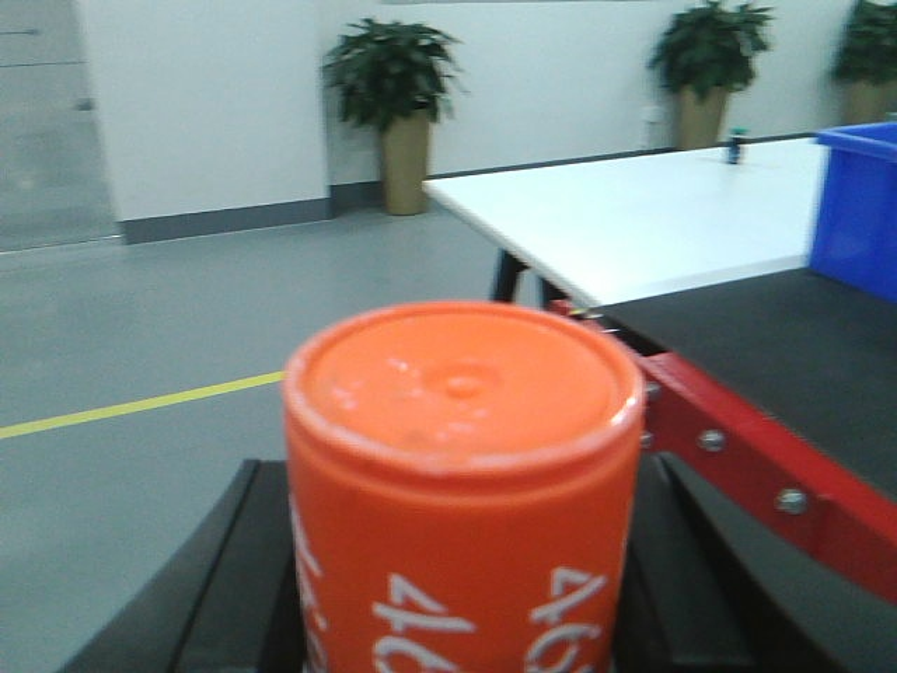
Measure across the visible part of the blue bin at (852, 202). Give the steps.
Actual span ≈ 19.2 cm
Edges: (852, 126), (852, 285)
Span in pixels = 285 − 126 = 159 px
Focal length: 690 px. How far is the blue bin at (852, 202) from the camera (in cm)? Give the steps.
Distance from the camera = focal length × actual span / span in pixels = 690 × 19.2 / 159 = 83.3 cm
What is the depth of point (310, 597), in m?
0.08
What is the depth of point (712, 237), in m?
1.06
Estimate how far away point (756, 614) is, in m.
0.08
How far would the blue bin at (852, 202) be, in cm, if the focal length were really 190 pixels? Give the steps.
Distance from the camera = focal length × actual span / span in pixels = 190 × 19.2 / 159 = 22.9 cm
